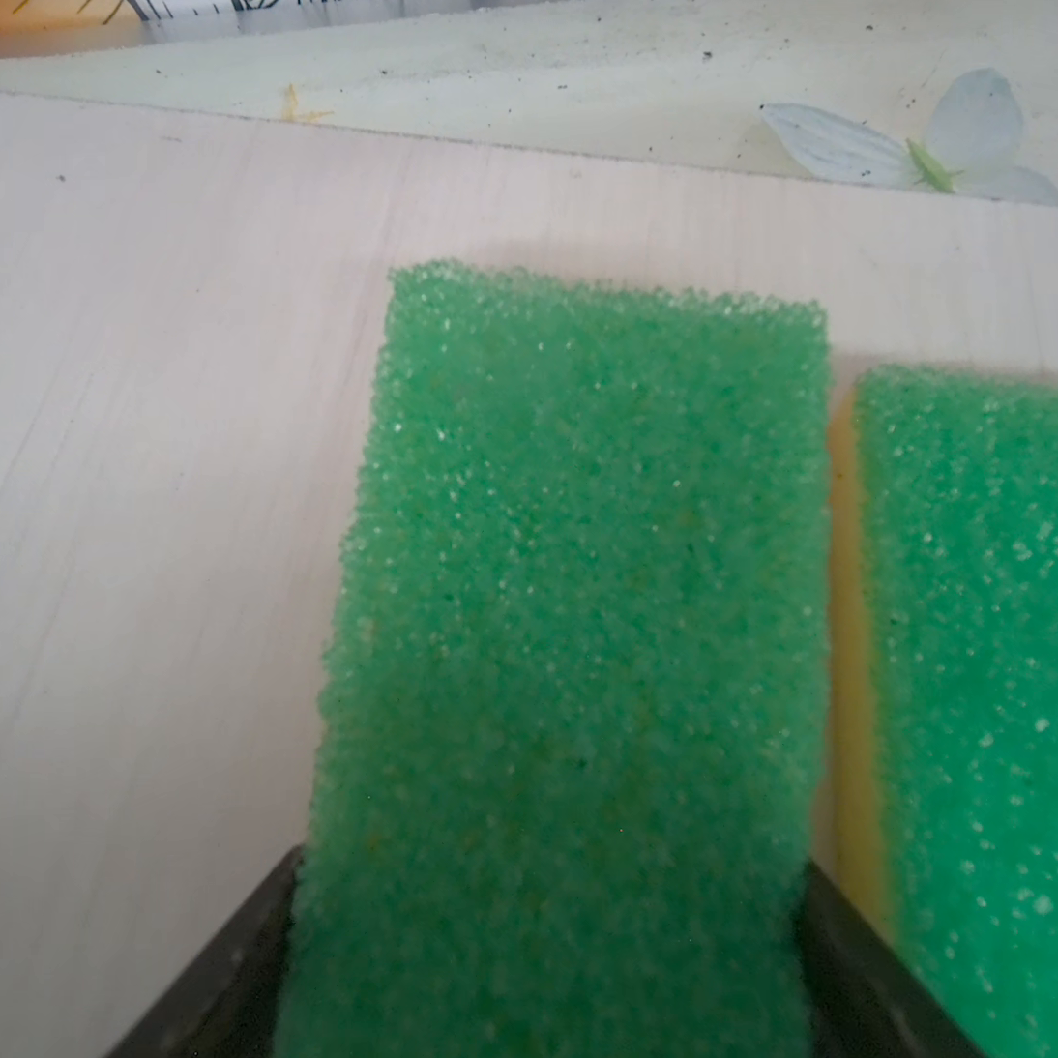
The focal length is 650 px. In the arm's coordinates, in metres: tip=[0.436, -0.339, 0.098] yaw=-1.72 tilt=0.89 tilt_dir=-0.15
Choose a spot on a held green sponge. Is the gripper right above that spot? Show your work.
Held green sponge: pixel (566, 658)
Where the gripper would land: (541, 890)
Error right in the picture ≈ 0.003 m
Error up in the picture ≈ 0.028 m
Picture right, in the arm's axes = (cos(yaw), sin(yaw)) = (cos(-1.72), sin(-1.72)) = (-0.149, -0.989)
Picture up, in the arm's axes = (-sin(yaw), cos(yaw)) = (0.989, -0.149)
Move = error right · picture right + error up · picture up = 0.003 · (-0.149, -0.989) + 0.028 · (0.989, -0.149) = (0.027, -0.007) m
Target = tip + move = (0.436, -0.339) + (0.027, -0.007) = (0.463, -0.346) m
Length of the move = √(0.027² + (-0.007)²) = 0.028 m
Lined up (within 0.02 m)? 0.028 ≥ 0.02, so no
